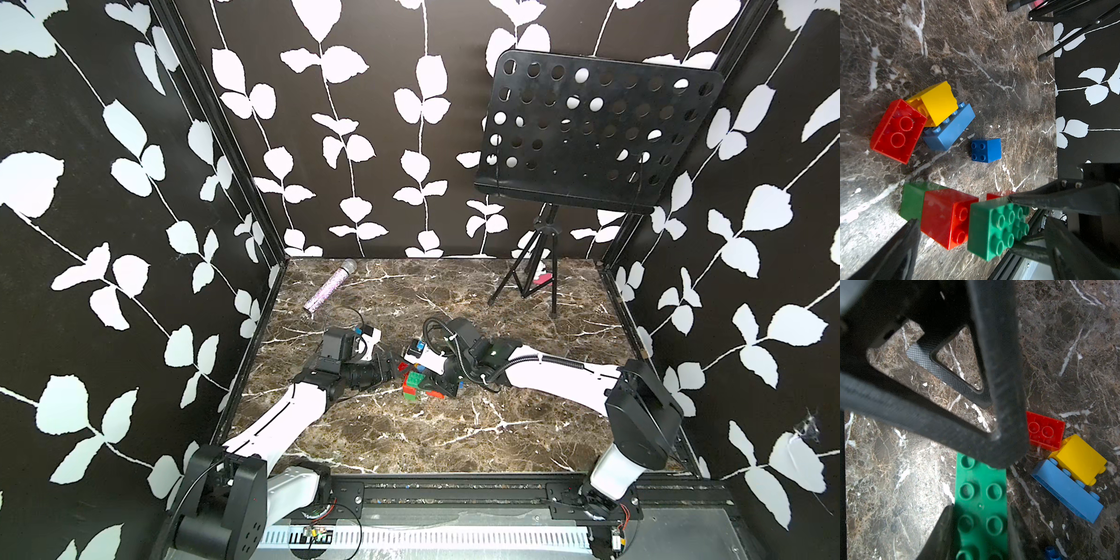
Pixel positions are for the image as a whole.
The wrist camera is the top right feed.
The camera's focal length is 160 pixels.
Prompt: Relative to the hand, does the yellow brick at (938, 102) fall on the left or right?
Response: left

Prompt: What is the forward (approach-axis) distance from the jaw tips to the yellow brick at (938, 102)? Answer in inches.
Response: 3.9 in

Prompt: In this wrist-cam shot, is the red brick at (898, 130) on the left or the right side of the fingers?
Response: left

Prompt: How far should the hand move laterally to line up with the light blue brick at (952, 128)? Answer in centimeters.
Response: 3.2 cm to the left

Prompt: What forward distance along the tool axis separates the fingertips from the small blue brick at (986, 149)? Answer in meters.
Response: 0.136 m

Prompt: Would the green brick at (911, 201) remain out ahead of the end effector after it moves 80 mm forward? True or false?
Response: false

